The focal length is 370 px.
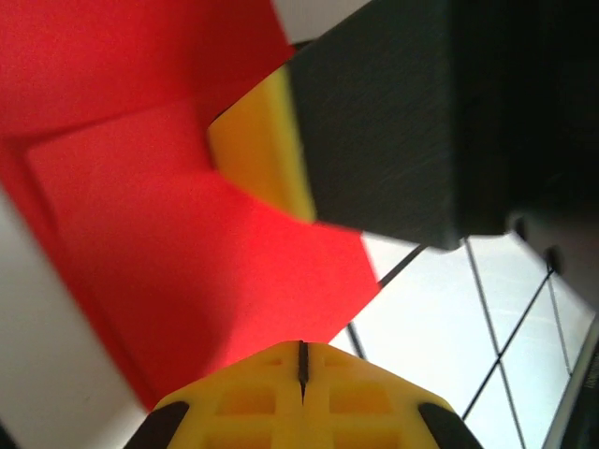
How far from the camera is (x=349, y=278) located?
0.147 metres

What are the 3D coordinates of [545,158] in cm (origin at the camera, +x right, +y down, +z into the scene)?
(5.1, -1.4, 7.6)

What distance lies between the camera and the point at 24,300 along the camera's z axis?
0.270 feet

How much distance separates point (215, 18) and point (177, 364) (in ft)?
0.340

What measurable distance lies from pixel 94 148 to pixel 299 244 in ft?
0.231

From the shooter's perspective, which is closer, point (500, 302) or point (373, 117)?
point (373, 117)

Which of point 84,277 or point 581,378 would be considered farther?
point 581,378

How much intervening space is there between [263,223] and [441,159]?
6.4 cm

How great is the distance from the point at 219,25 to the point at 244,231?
0.212 feet

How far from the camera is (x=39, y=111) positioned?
8.5 cm

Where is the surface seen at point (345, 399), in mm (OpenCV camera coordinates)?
(9, 33, 71)

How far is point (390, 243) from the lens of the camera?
6.44 inches

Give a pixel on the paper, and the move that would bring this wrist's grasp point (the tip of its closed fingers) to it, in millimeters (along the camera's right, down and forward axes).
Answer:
[141, 234], offset (-43, -32, 5)

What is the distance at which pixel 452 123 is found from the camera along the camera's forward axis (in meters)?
0.071

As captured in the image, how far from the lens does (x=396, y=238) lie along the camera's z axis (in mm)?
85

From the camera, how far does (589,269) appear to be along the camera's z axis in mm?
63

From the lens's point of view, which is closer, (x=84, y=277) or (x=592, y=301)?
(x=592, y=301)

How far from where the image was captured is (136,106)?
0.098m
